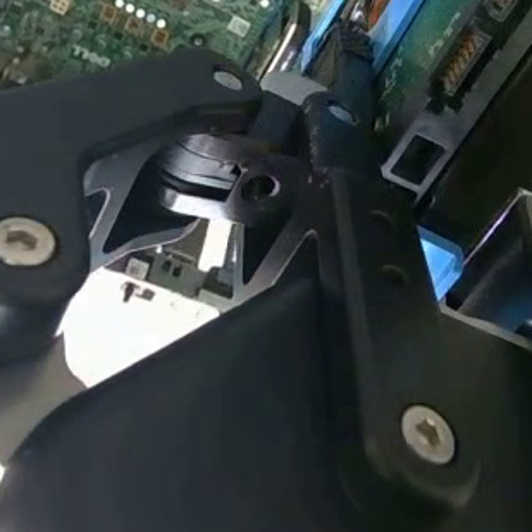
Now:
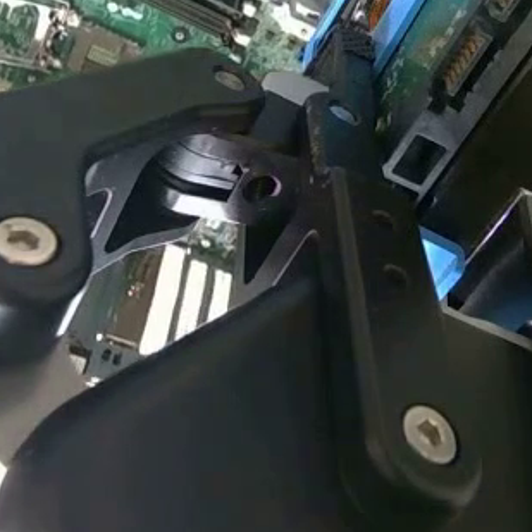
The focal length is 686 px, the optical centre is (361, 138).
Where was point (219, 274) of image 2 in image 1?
hidden
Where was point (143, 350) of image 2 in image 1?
[203, 265]
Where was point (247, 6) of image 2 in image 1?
out of view
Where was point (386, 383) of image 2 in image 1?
on the gripper
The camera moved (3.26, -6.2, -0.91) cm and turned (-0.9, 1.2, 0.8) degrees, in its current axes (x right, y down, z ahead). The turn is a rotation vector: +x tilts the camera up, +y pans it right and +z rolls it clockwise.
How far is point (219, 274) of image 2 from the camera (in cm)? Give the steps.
In image 1: hidden, so can't triangulate
Depth by eye ≈ 53.5 cm
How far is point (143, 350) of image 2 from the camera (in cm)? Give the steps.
In image 1: (203, 265)
Lens distortion: small
With the camera's turn undone = (203, 265) rotated by (0.9, -1.2, -0.8) degrees = (190, 257)
Disparity in y = 257 - 350 = -93 px
Pixels from centre = 257 - 138 = 119 px
Depth = (focal length × move down - pixels from centre × move ahead) / disparity = (686 × (-6.2) - 119 × (-0.91)) / (-93) = (-4253.2 - (-108.29)) / (-93) = -4144.91 / (-93) = 44.6 cm
